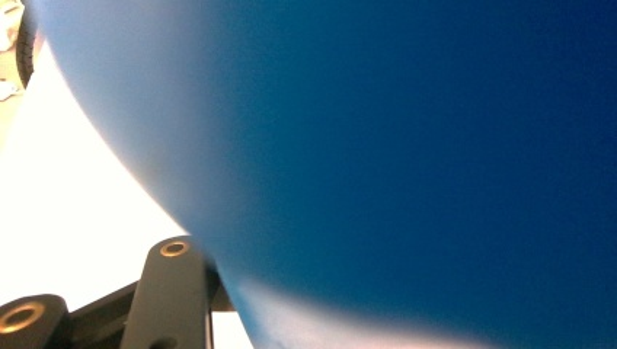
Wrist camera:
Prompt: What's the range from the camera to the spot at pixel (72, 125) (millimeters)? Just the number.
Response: 250

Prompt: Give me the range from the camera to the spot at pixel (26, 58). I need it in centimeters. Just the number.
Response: 29.8

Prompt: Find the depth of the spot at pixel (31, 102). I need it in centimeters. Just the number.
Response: 26.4

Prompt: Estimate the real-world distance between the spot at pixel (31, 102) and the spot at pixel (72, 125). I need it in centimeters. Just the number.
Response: 5.2

